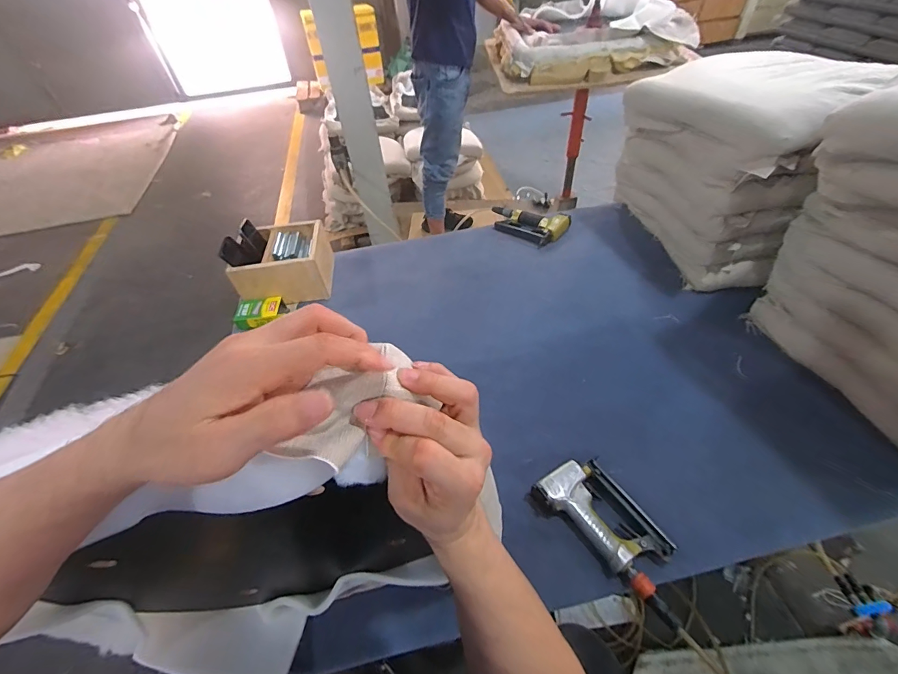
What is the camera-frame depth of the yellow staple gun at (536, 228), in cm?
123.3
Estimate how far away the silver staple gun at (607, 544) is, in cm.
65.4
